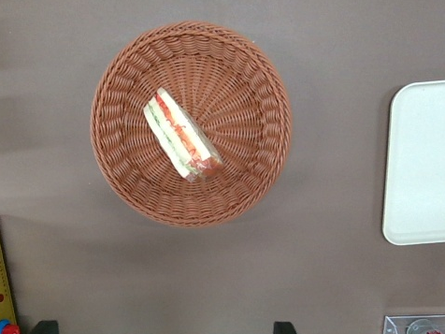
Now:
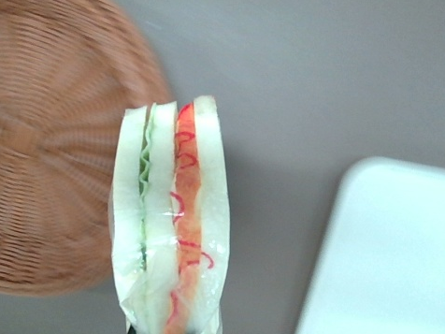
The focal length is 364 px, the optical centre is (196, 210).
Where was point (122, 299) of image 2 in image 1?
moved
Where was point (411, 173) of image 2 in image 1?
[437, 86]
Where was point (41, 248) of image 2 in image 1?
[211, 196]
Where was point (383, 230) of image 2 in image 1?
[428, 128]
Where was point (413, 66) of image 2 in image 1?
[421, 19]
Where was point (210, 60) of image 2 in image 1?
[293, 51]
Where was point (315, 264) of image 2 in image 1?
[387, 163]
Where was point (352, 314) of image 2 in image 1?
[421, 192]
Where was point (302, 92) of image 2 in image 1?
[354, 55]
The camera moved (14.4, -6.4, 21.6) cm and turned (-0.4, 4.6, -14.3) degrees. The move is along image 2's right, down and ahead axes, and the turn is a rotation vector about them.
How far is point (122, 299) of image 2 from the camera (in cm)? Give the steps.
In image 1: it moved, so can't triangulate
Depth by eye ≈ 12.8 cm
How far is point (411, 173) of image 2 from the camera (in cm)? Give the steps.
In image 1: (437, 86)
Lens distortion: small
With the camera's turn undone = (437, 86) rotated by (0.4, -4.6, 14.3) degrees = (419, 146)
Parallax in y = 146 - 173 = -27 px
Pixels from centre = 146 - 210 = -64 px
Depth = (focal length · move down - pixels from centre · move ahead) / parallax = (364 · (-6.4) - (-64) · 21.6) / (-27) = (-2329.6 - (-1382.4)) / (-27) = -947.2 / (-27) = 35.1 cm
